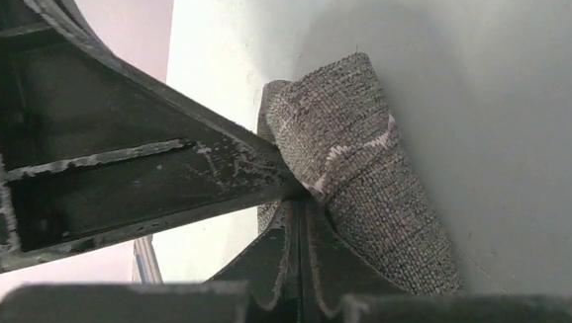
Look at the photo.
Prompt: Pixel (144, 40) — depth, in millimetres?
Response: 400 millimetres

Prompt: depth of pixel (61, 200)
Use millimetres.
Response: 118 millimetres

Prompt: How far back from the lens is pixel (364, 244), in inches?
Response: 4.1 inches

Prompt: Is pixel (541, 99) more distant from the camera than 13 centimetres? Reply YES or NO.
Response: NO

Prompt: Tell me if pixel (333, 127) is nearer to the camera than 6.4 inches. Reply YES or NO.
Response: YES

